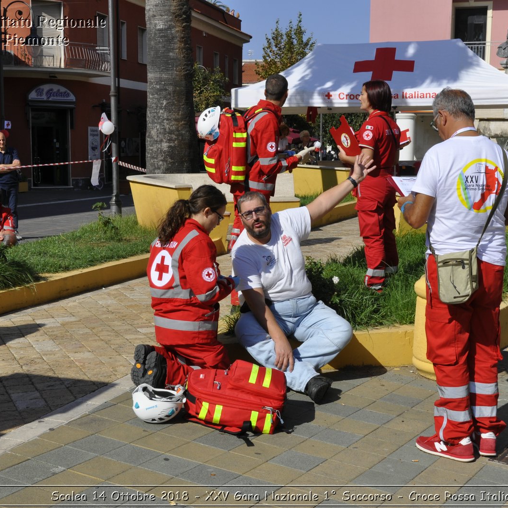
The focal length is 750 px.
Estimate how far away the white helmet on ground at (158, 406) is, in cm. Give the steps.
Opposite edges: (132, 400), (185, 400)
Real size ≈ 31.1 cm
Size in the image = 185 − 132 = 53 px
Depth = focal length × real size / size in the image = 750 × 31.1 / 53 = 440.1 cm
